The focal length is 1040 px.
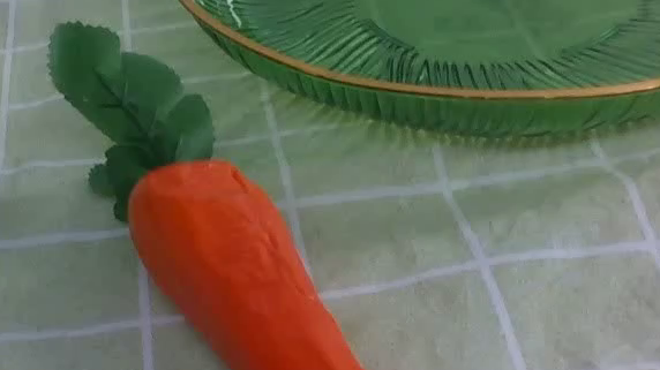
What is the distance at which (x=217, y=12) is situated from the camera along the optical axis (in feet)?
1.26

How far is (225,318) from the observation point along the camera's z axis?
0.26 meters

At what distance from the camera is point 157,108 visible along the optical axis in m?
0.30

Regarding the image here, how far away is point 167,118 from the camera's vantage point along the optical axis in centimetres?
30.7

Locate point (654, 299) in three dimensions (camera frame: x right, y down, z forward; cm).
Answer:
(8.6, 3.1, 29.5)

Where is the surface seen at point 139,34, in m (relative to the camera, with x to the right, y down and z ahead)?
(-0.075, -0.060, 0.409)

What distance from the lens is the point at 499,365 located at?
0.909 feet

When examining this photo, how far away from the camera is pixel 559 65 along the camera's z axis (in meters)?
0.38

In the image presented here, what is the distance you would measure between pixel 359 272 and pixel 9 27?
20.1 centimetres

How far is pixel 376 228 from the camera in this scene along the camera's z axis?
31.8cm

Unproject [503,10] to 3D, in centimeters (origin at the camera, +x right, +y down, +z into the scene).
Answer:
(6.4, -6.5, 40.6)

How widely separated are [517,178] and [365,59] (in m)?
0.08

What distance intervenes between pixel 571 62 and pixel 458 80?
39mm

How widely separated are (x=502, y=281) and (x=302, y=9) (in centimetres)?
15.7

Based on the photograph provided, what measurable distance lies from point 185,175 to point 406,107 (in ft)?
0.25

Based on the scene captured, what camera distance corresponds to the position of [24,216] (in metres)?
0.33

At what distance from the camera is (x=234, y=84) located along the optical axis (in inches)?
15.01

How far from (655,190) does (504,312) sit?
0.07 metres
